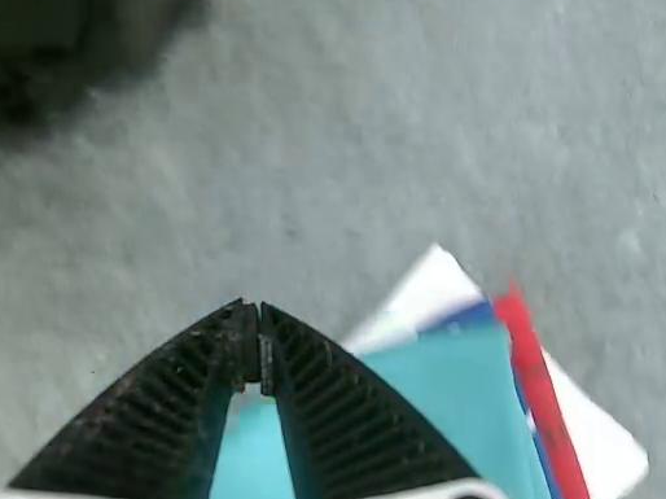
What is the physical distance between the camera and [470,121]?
0.27m

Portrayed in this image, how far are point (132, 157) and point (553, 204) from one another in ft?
0.65

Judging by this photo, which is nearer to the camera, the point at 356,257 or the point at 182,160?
the point at 182,160

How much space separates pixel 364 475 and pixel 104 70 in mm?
197

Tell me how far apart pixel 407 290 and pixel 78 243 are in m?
0.14

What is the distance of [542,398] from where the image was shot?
0.27 metres

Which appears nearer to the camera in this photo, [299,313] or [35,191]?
[35,191]

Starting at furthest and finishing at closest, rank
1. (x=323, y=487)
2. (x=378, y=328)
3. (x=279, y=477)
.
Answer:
(x=378, y=328) → (x=279, y=477) → (x=323, y=487)

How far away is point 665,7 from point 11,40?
0.946 ft

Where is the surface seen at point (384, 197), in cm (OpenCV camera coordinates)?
(2.3, -2.4, 26.9)

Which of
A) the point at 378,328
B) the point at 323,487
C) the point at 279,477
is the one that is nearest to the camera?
the point at 323,487

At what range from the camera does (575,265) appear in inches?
11.97

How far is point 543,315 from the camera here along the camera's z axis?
305 mm

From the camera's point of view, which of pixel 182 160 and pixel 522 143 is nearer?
pixel 182 160

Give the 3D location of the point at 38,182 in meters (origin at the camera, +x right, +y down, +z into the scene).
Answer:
(-0.117, -0.027, 0.228)

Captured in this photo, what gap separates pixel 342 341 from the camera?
0.28 meters

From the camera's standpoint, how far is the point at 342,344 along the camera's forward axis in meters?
0.28

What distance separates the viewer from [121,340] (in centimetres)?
24.9

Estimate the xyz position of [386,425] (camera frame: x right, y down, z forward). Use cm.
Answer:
(0.9, 2.9, 9.8)

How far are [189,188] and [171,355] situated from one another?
0.14m

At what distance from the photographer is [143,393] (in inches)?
3.97

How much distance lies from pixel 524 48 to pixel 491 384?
5.94 inches

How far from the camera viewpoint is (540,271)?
300 millimetres
